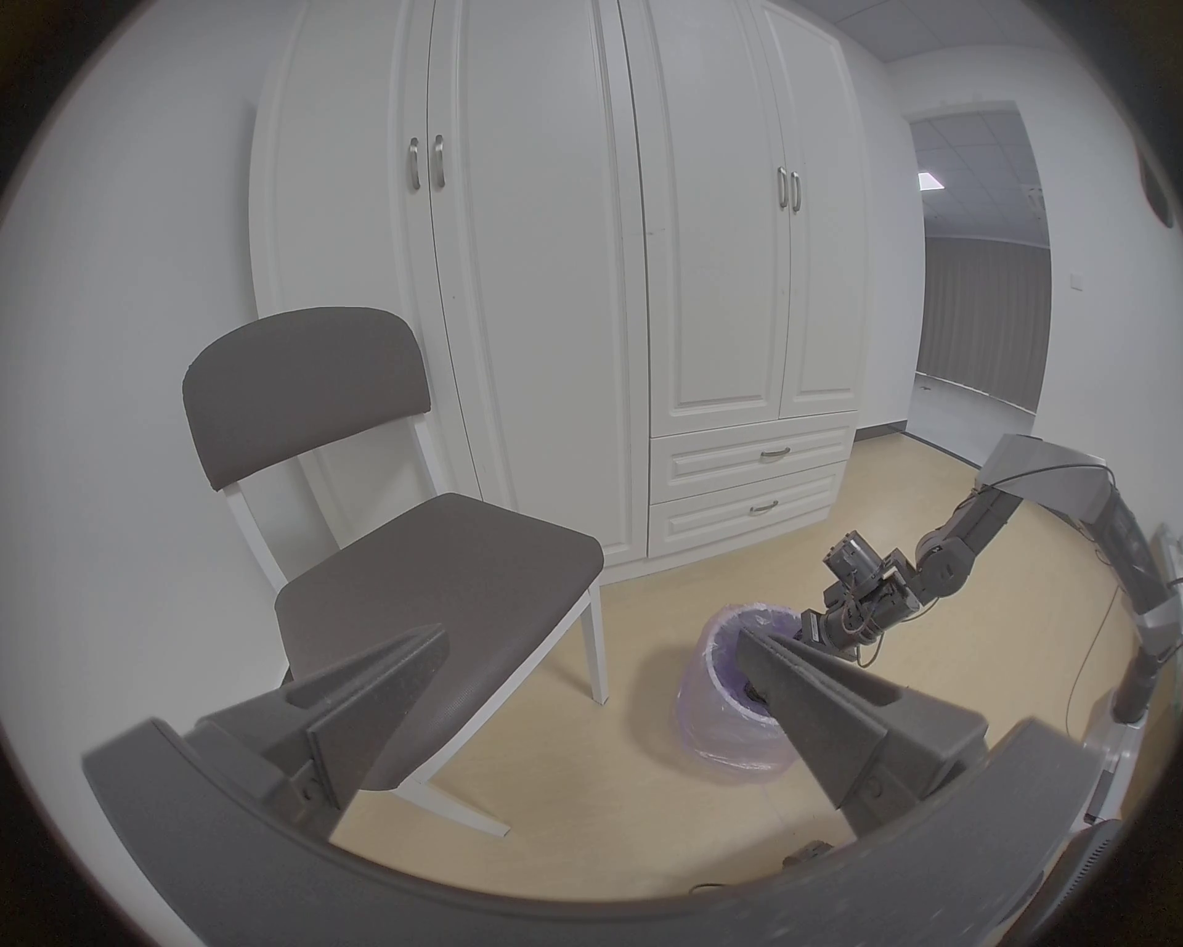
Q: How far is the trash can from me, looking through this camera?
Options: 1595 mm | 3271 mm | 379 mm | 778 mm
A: 379 mm
